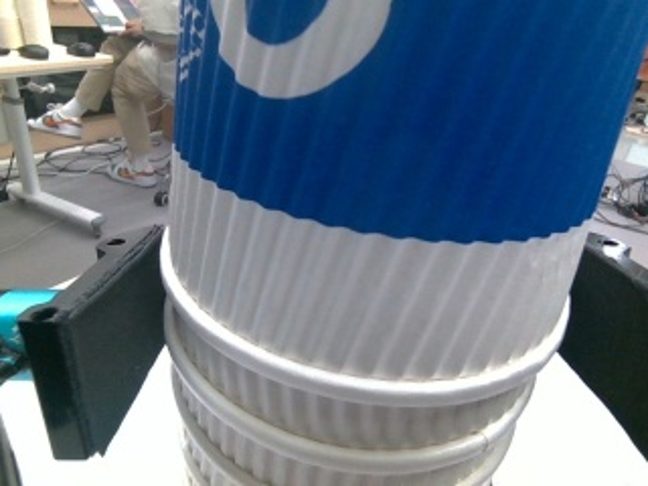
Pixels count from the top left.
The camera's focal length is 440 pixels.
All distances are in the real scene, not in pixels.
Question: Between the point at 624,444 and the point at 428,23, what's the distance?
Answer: It comes to 37.1 centimeters.

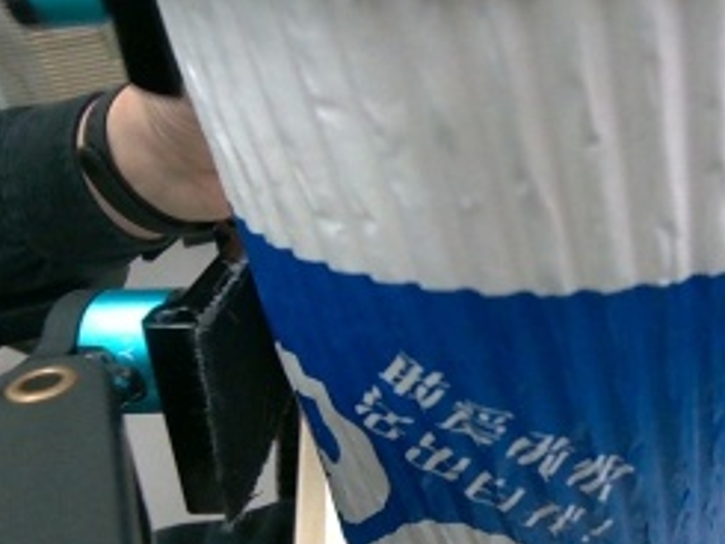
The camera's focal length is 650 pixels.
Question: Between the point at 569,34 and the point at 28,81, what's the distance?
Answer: It comes to 266.1 centimeters.

